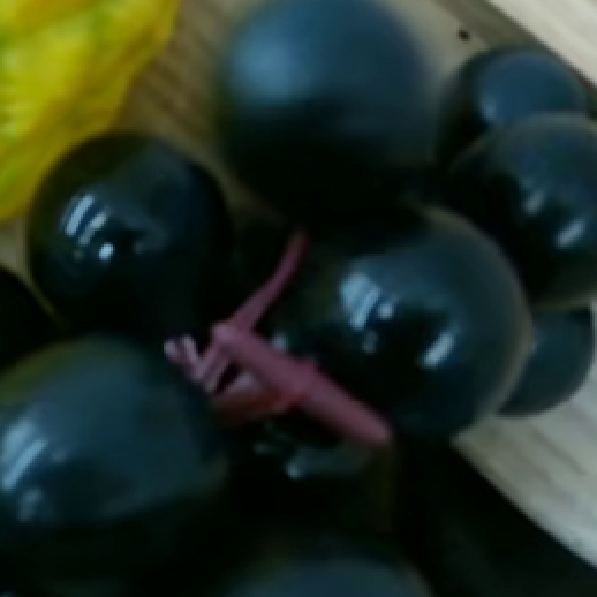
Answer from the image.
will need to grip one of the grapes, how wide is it 0.9 inches
